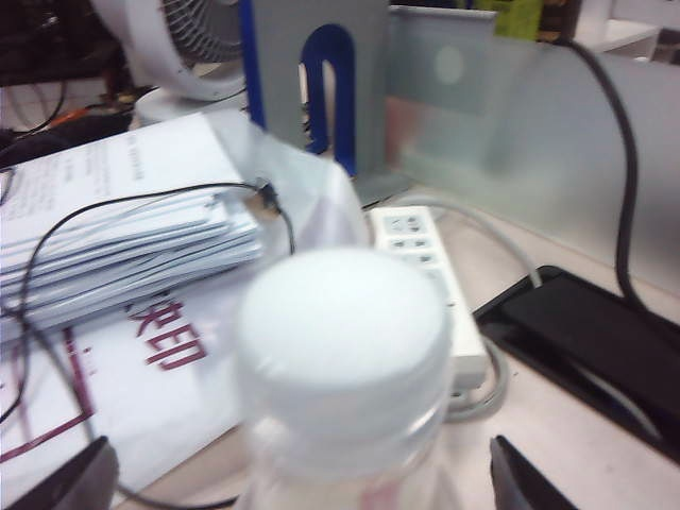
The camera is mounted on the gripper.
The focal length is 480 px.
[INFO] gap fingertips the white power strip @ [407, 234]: 31.3 cm.
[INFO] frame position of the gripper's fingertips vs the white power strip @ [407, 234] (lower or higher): Lower.
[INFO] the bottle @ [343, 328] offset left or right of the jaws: 0.9 cm to the right.
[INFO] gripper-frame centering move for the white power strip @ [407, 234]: 5.4 cm to the right, 11.3 cm down.
